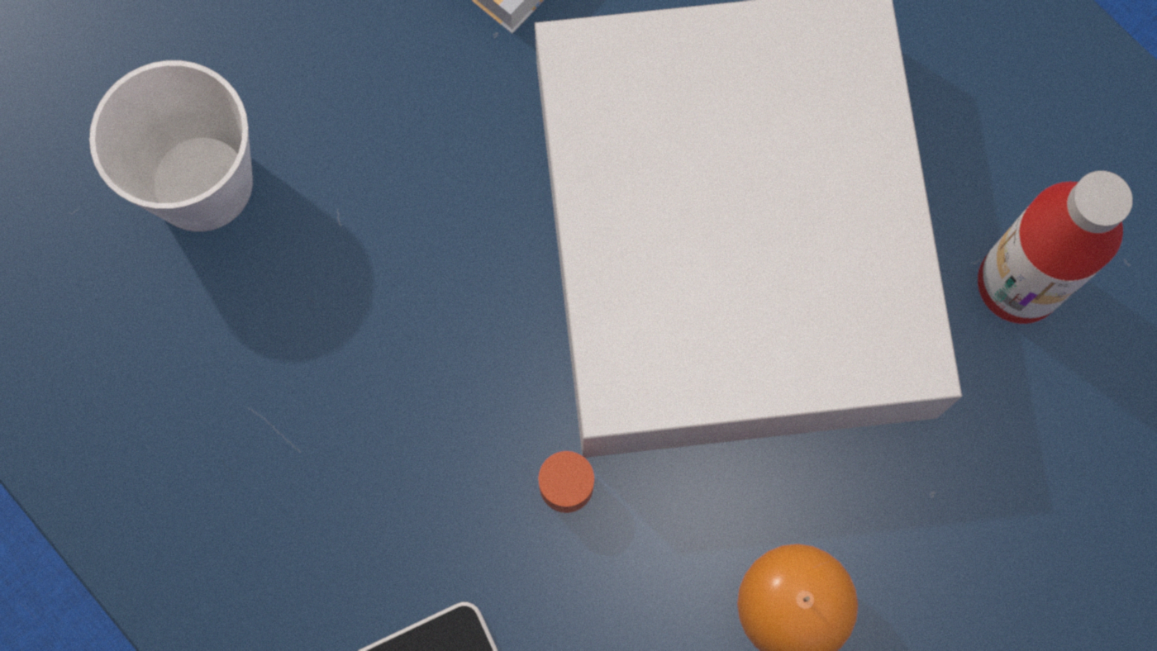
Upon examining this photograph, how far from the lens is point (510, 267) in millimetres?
1001

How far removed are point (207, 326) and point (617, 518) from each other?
27.7cm

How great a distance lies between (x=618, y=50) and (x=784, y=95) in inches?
4.03

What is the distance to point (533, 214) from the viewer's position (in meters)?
1.01

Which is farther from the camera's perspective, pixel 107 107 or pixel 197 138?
pixel 197 138

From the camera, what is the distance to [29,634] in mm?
1793

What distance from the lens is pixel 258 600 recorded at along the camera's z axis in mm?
950

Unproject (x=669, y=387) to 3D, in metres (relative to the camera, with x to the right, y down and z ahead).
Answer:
(0.052, 0.035, 0.915)

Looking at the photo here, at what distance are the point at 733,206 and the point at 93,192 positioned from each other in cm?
40.0

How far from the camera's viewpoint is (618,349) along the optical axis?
36.23 inches

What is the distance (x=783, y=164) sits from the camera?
0.95 metres

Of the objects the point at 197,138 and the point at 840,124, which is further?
the point at 197,138

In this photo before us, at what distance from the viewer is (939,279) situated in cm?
93.1

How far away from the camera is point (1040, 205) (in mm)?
885

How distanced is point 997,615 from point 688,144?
331mm

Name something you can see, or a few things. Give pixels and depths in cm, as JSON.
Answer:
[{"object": "box", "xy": [741, 224], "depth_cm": 93.9}, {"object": "cap", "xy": [566, 482], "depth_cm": 93.9}]

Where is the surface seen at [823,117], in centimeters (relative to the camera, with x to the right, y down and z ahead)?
(14.5, -12.3, 95.6)
